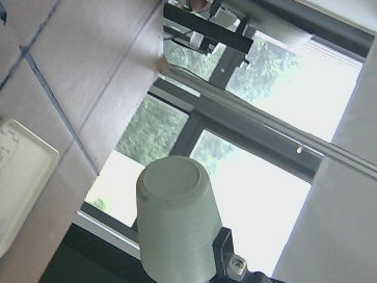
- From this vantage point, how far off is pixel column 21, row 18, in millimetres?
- About 575 millimetres.
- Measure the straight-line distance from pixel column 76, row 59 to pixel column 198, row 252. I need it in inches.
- About 18.7 inches.
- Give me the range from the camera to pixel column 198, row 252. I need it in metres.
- About 0.451 metres.
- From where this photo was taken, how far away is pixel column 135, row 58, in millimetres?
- About 1172 millimetres.
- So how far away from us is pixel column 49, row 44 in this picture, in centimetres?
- About 68.4 centimetres.
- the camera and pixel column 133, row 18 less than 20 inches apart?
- No.
